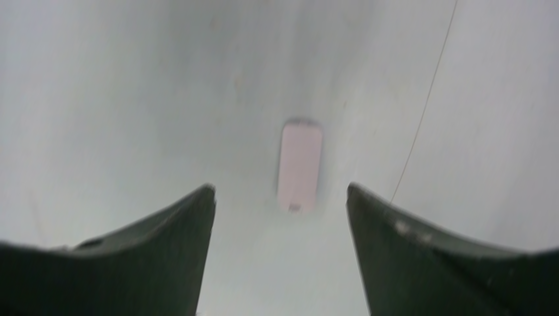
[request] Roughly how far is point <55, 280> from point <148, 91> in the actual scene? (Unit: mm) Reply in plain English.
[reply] 164 mm or so.
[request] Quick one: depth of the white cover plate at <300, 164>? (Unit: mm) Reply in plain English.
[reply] 199 mm, roughly.
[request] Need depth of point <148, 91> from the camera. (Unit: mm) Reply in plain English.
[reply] 190 mm from the camera.
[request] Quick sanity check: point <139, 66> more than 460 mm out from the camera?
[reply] no
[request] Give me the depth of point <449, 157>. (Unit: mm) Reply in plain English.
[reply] Depth: 198 mm.
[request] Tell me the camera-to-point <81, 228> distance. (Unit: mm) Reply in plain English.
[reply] Approximately 212 mm.
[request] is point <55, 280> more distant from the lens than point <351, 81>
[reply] no
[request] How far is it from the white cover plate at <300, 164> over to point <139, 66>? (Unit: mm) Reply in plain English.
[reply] Around 126 mm, point to point.
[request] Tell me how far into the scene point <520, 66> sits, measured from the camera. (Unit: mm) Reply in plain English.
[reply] Roughly 185 mm.
